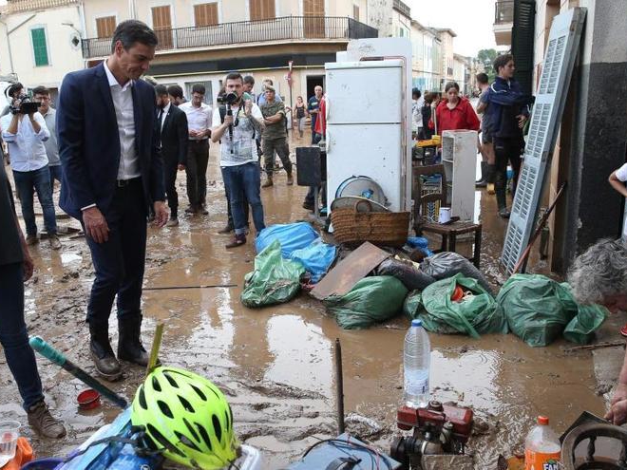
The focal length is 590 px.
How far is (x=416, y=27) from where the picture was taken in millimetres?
53905

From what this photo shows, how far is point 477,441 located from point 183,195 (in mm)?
8344

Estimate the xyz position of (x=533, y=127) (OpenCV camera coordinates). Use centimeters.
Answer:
(206, -101, 564)

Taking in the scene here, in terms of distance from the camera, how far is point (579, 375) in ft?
12.0

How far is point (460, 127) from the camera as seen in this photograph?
30.6ft

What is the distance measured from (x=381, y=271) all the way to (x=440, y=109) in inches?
225

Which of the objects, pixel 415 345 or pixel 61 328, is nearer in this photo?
pixel 415 345

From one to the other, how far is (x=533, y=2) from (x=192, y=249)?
9.04m

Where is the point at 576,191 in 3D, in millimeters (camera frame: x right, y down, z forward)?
(2202, -367, 5052)

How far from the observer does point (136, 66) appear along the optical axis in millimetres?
3303

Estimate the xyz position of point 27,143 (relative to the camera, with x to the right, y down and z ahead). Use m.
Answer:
(-3.40, -1.08, 6.80)

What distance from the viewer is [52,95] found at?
3280 cm

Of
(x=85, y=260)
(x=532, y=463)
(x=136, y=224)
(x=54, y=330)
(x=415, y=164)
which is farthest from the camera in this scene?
(x=415, y=164)

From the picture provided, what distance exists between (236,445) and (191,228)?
20.3 feet

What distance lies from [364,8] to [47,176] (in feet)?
103

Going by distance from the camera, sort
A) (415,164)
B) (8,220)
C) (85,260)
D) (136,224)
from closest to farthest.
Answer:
(8,220), (136,224), (85,260), (415,164)

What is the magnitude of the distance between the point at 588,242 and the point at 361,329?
82.0 inches

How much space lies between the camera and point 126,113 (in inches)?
137

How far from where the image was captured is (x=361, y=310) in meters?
4.45

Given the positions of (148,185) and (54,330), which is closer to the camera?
(148,185)

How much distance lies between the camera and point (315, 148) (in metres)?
6.95

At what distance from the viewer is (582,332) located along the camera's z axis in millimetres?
4005

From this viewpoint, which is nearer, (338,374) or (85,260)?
(338,374)
